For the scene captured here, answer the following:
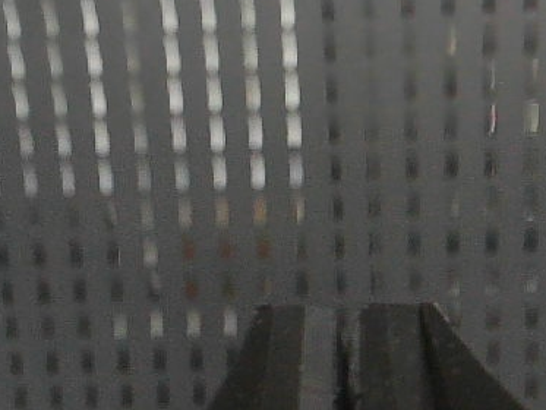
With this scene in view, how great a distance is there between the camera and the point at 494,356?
1.007 feet

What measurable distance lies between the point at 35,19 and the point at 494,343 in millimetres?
231

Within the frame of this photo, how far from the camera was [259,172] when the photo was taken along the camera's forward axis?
302 millimetres

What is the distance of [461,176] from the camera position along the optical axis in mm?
290

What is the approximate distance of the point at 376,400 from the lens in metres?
0.089

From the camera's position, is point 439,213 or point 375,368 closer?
point 375,368

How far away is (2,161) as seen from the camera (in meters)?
0.318

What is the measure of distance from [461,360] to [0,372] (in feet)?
0.968

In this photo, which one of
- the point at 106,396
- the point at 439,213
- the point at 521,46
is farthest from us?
the point at 106,396

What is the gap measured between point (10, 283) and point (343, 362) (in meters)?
0.264

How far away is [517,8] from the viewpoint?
0.268 m

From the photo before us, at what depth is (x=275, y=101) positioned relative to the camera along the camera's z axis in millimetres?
294

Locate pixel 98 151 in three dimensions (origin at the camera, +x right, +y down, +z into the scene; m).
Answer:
(-0.072, -0.022, 0.310)

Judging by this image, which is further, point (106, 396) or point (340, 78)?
point (106, 396)

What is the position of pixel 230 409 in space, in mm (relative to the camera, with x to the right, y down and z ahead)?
(-5, 23, 86)

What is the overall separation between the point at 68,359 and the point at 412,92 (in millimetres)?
191

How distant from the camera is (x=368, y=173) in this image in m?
0.295

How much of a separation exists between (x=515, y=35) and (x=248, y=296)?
0.155 metres

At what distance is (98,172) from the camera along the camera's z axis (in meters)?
0.313

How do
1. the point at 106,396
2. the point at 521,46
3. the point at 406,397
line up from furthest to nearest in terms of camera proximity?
the point at 106,396 > the point at 521,46 > the point at 406,397

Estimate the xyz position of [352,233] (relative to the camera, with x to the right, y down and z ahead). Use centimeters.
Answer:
(3.3, 1.2, 30.3)

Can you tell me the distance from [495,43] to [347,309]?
125 millimetres

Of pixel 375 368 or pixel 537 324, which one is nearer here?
pixel 375 368
